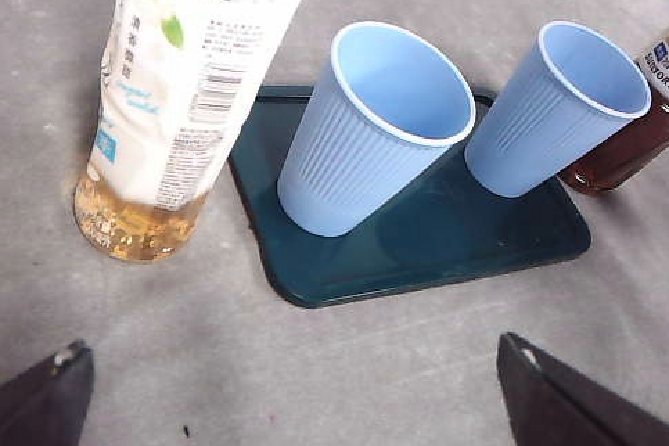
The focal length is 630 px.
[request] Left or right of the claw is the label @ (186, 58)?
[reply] Left, judging by the image.
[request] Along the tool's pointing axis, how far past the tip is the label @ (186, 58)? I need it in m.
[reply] The label @ (186, 58) is 0.119 meters ahead.
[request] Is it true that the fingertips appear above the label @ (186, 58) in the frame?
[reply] No.
